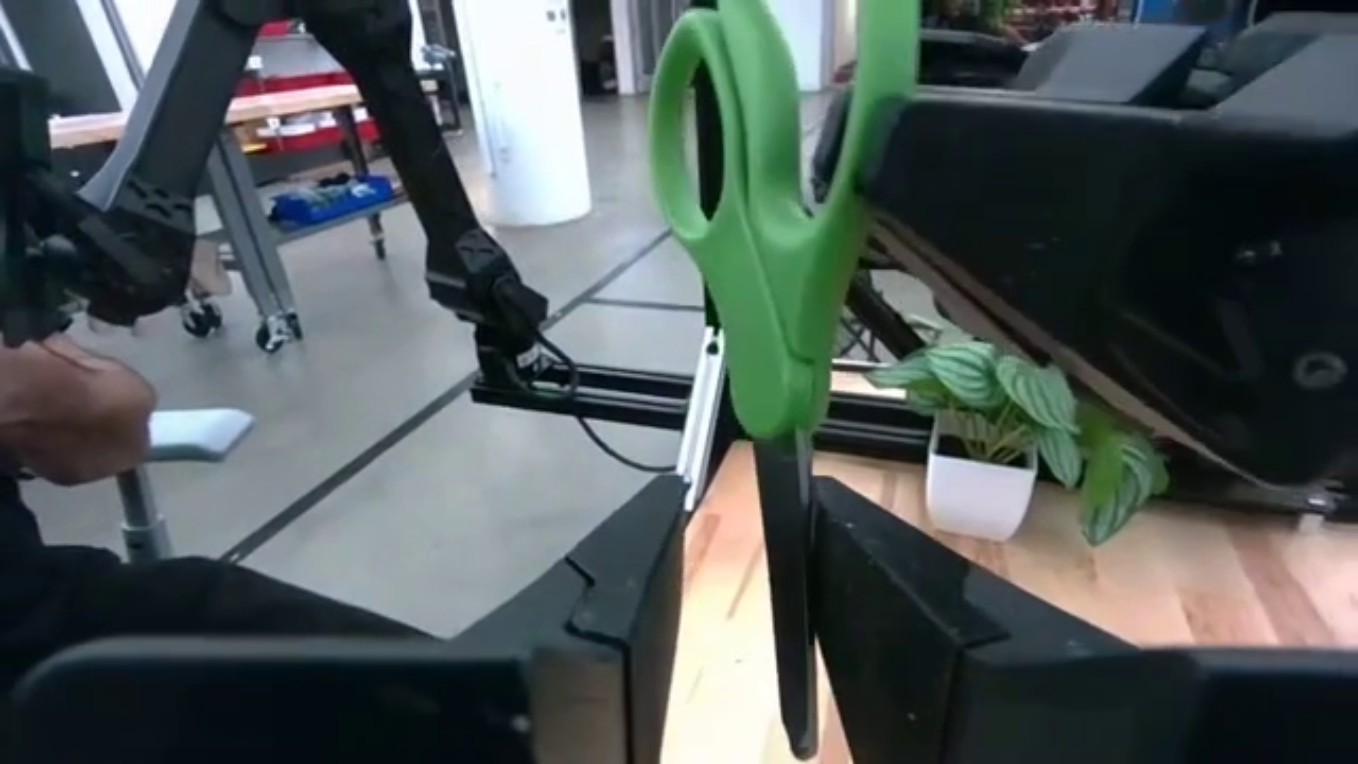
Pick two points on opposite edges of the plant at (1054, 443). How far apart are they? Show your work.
Actual span ≈ 16.2 cm
Opposite edges: (927, 348), (1140, 507)
Span in pixels = √((1140 − 927)² + (507 − 348)²) = 266 px
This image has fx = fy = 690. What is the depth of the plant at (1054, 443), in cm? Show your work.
Depth = focal length × actual span ÷ span in pixels = 690 × 16.2 ÷ 266 = 42.0 cm
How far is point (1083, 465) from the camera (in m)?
0.432
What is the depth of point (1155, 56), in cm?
11.1
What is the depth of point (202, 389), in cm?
295.1
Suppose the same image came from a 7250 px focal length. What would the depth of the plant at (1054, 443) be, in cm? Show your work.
Depth = focal length × actual span ÷ span in pixels = 7250 × 16.2 ÷ 266 = 441.5 cm
